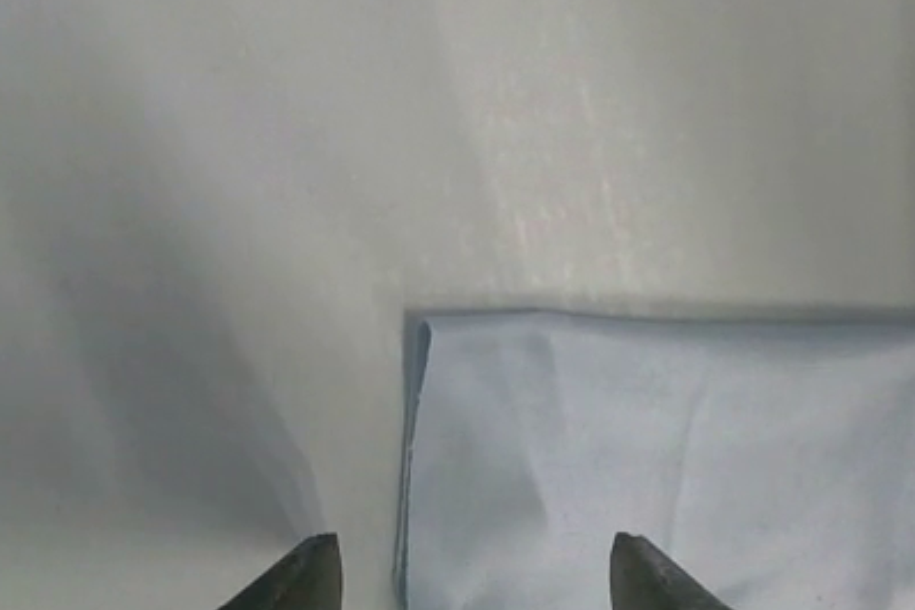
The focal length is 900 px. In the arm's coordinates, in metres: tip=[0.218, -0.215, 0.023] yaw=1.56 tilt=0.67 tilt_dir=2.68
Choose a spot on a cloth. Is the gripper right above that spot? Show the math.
Cloth: pixel (812, 466)
Going straight down, the gripper lands at: (446, 506)
Offset right in the picture ≈ 0.080 m
Offset up in the picture ≈ -0.002 m
Picture right, in the arm's axes = (cos(yaw), sin(yaw)) = (cos(1.56), sin(1.56)) = (0.011, 1.000)
Picture up, in the arm's axes = (-sin(yaw), cos(yaw)) = (-1.000, 0.011)
Move = offset right * picture right + offset up * picture up = 0.080 * (0.011, 1.000) + (-0.002) * (-1.000, 0.011) = (0.003, 0.080) m
Target = tip + move = (0.218, -0.215) + (0.003, 0.080) = (0.221, -0.135) m
Distance to move = sqrt(0.003^2 + 0.080^2) = 0.080 m
Lined up (within 0.02 m)? 0.080 >= 0.02, so no
